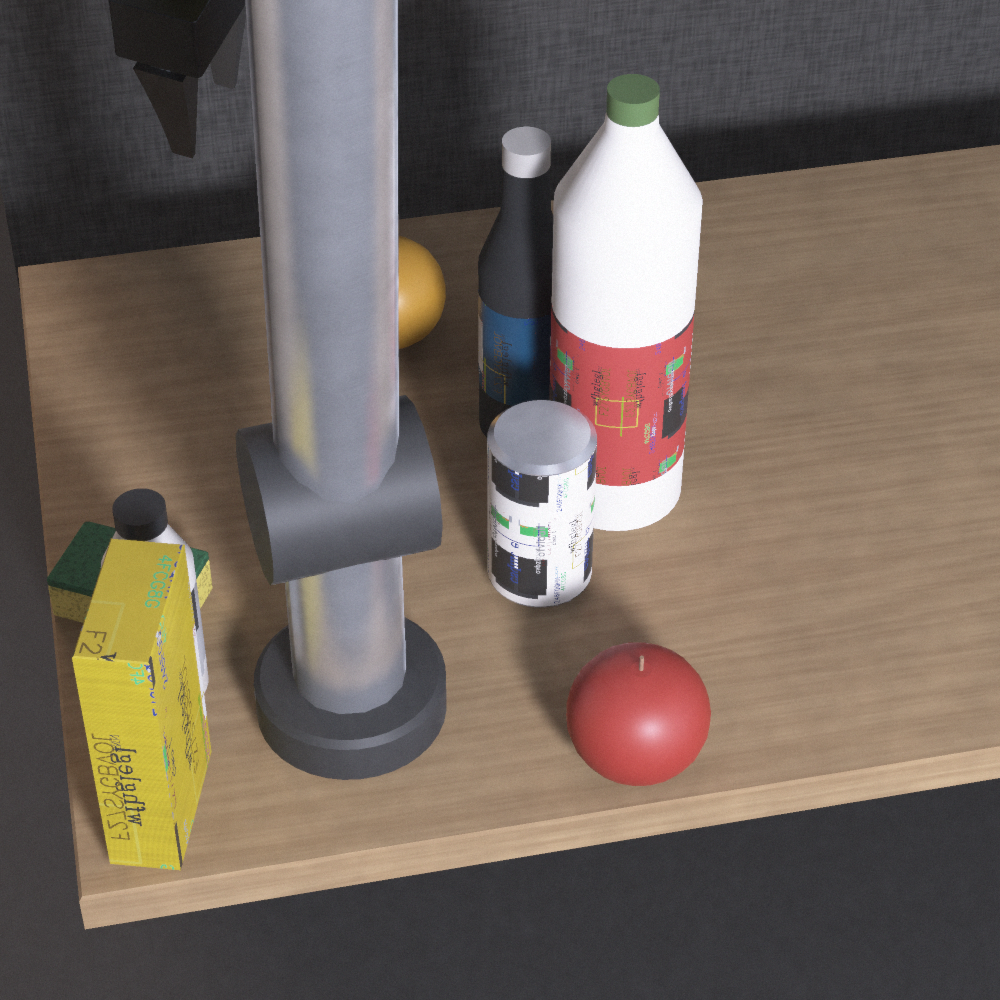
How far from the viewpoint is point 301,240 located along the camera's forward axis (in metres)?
1.116

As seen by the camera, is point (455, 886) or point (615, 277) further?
point (455, 886)

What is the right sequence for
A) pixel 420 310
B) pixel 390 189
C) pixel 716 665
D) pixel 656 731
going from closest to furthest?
1. pixel 390 189
2. pixel 656 731
3. pixel 716 665
4. pixel 420 310

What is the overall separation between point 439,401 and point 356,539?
371mm

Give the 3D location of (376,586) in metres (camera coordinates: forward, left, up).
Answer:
(1.315, 0.068, -0.048)

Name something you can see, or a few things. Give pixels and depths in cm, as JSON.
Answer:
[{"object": "bottle", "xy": [627, 303], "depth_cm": 140.5}]

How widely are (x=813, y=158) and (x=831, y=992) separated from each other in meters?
0.729

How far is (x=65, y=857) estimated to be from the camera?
7.215 ft

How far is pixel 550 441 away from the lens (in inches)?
55.82

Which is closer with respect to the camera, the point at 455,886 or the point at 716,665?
the point at 716,665

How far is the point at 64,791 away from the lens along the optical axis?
2255 millimetres

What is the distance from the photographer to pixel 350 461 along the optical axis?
123.3 centimetres

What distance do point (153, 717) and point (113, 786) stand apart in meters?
0.067

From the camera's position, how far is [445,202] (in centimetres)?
198.5

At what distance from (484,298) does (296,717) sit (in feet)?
1.020

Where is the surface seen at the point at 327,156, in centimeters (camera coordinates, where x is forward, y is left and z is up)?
(107.4, 7.8, 15.5)

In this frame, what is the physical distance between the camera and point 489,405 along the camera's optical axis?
1.577m

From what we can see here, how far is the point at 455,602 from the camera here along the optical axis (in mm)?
1491
